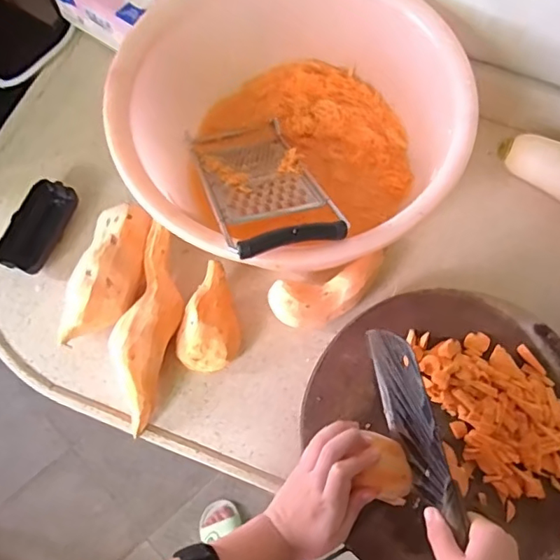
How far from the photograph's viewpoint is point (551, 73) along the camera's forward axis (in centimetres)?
61.2

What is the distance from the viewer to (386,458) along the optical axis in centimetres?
43.8

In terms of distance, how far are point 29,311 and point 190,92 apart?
12.13 inches

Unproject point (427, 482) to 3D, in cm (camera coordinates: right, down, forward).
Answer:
(12.5, 17.2, 42.0)

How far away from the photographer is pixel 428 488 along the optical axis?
41.8 centimetres

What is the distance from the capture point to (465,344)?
528 mm

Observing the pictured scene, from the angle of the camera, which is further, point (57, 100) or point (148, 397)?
point (57, 100)

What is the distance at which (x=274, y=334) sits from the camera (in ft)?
1.945

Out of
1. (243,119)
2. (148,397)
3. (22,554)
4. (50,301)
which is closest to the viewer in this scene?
(148,397)

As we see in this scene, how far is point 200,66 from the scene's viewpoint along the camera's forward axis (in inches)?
25.81

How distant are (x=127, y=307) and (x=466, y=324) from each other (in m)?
0.359

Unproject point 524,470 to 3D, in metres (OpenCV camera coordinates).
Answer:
(0.237, 0.184, 0.471)

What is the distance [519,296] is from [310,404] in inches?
10.96

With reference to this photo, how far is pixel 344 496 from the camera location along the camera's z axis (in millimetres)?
429

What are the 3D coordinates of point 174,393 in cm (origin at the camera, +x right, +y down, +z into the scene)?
(-11.1, 12.4, 57.6)

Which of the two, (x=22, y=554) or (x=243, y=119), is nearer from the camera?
(x=243, y=119)

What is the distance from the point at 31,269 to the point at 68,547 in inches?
39.37

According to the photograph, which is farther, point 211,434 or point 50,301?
point 50,301

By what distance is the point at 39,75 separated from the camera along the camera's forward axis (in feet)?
2.455

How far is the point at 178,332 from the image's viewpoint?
1.915 ft

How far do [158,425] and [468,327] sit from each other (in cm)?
34.3

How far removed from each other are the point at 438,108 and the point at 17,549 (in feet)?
4.613

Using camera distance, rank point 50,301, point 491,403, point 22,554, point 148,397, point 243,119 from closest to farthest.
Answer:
point 491,403, point 148,397, point 50,301, point 243,119, point 22,554
